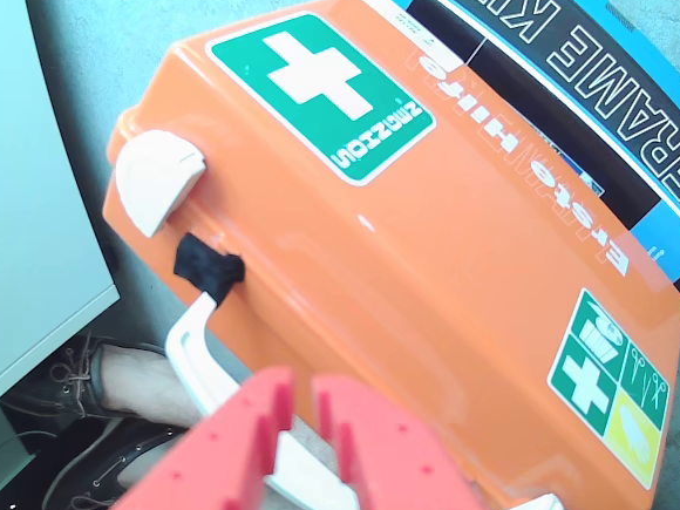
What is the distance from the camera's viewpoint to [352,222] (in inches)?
6.30

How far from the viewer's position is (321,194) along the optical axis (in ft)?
0.526

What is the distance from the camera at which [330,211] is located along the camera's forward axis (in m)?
0.161

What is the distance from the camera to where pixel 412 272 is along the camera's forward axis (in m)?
0.160

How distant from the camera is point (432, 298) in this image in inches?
6.32

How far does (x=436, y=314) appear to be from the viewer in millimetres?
161

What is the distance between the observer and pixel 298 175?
16.1 cm

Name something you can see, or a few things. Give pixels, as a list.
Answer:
- box (435, 244)
- pale panel (25, 184)
- handle (195, 354)
